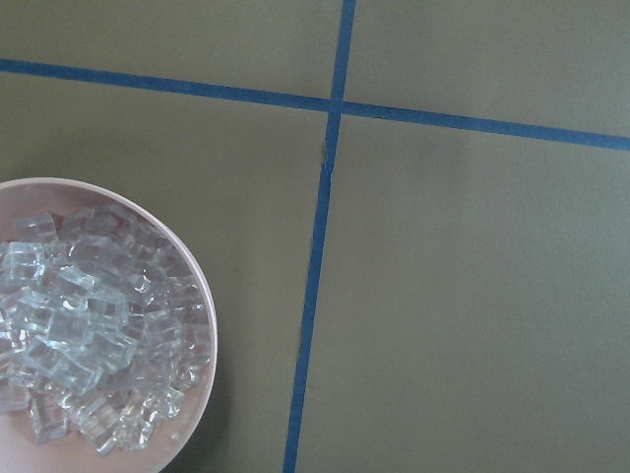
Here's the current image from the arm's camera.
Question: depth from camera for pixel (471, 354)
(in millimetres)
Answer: 372

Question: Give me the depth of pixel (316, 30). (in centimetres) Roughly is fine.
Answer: 36

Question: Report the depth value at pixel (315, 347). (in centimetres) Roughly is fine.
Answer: 37

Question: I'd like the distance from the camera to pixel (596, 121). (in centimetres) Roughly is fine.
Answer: 36

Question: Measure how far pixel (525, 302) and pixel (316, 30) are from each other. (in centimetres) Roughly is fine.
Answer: 28

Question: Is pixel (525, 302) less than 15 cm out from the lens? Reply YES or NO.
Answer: NO

